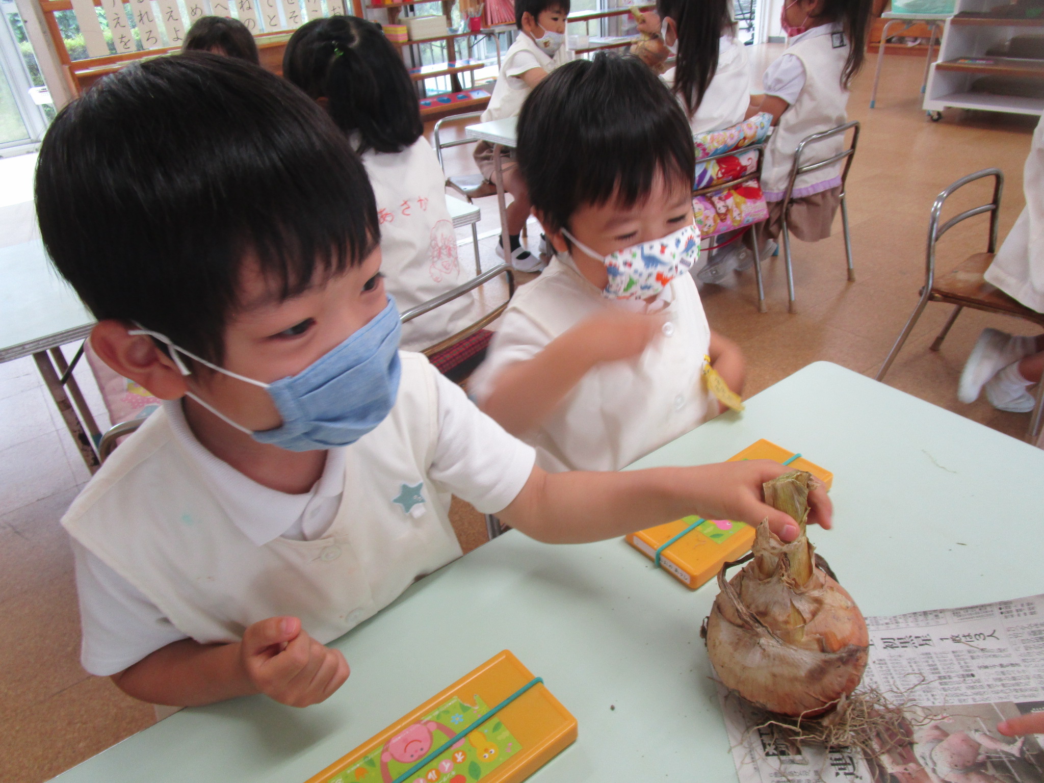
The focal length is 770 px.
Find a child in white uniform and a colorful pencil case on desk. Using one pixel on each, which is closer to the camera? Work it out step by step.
Child in white uniform: pixel (275, 397), depth ≈ 42.8 cm
Colorful pencil case on desk: pixel (711, 536), depth ≈ 53.4 cm
Depths: 42.8 < 53.4
Closer to the camera: child in white uniform
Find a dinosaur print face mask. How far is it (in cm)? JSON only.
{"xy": [646, 263], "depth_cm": 67.1}
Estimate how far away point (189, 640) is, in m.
0.503
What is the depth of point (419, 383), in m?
0.550
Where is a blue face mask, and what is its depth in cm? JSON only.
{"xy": [326, 388], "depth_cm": 43.5}
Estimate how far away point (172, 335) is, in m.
0.404
